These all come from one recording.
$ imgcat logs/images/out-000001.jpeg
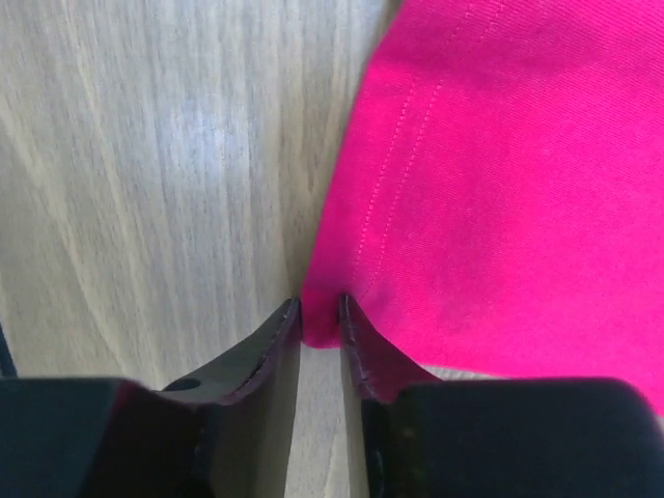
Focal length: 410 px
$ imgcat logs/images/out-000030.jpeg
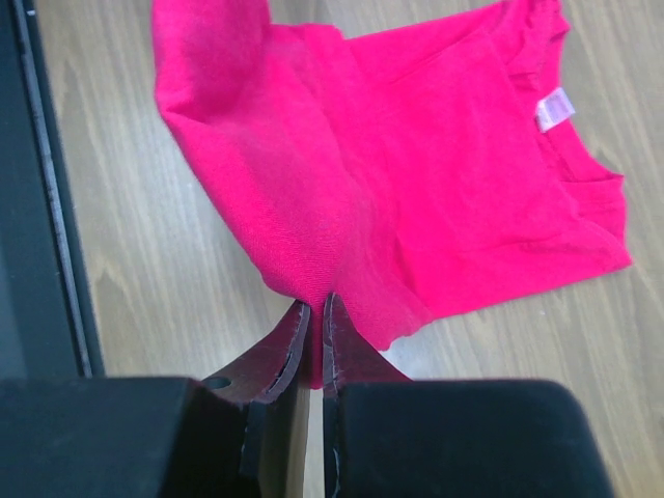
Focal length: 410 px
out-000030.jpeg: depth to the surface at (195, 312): 346 millimetres
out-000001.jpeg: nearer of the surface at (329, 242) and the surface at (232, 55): the surface at (232, 55)
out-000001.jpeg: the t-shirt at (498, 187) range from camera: 135 millimetres
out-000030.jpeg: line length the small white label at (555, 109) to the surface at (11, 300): 483 millimetres
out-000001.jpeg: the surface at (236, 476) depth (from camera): 61 millimetres
